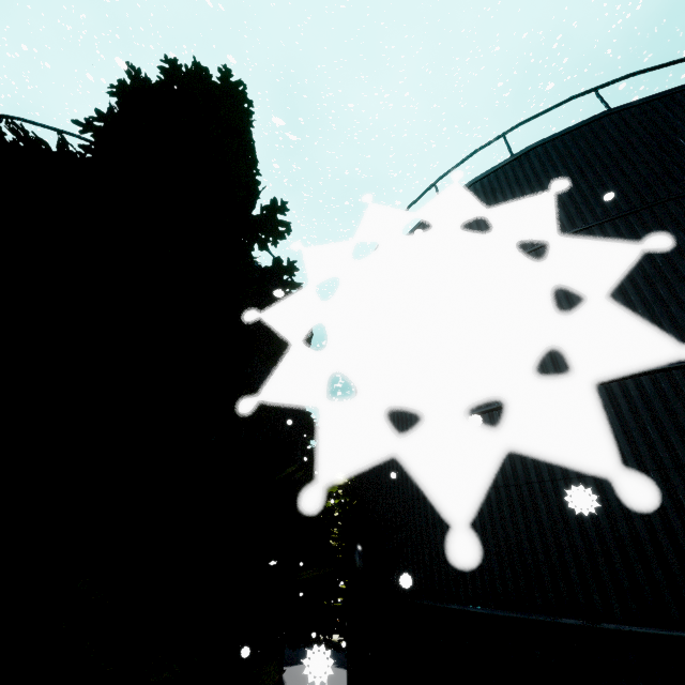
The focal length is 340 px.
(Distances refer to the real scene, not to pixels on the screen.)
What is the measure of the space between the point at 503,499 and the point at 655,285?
14.1ft

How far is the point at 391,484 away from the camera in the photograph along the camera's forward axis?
818 cm

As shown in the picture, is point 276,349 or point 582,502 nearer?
point 582,502

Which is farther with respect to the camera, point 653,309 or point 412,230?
point 412,230

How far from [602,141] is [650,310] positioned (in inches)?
173

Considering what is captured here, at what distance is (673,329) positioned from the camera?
16.9ft

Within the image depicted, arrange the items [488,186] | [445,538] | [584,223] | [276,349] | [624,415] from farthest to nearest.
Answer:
[488,186] → [584,223] → [445,538] → [624,415] → [276,349]

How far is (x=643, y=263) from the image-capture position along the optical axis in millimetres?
5816

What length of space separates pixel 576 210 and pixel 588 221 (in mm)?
393

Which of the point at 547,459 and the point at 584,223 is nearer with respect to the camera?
the point at 547,459

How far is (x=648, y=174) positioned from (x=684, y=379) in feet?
13.8

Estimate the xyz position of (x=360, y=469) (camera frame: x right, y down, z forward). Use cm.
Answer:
(55, 395, 1067)

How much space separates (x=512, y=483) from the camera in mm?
5684

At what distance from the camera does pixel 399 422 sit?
8469mm

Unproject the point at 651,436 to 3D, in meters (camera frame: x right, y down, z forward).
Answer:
(4.28, 1.30, 4.75)

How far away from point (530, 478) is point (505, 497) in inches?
20.3

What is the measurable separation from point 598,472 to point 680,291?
3.13 m

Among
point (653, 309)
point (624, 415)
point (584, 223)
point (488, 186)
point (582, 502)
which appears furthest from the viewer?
point (488, 186)

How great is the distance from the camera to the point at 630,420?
4961mm

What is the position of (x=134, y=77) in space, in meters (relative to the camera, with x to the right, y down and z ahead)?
(-3.53, -4.50, 5.81)

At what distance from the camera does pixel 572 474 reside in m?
5.12

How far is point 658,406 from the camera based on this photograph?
4.83 m

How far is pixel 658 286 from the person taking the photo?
218 inches
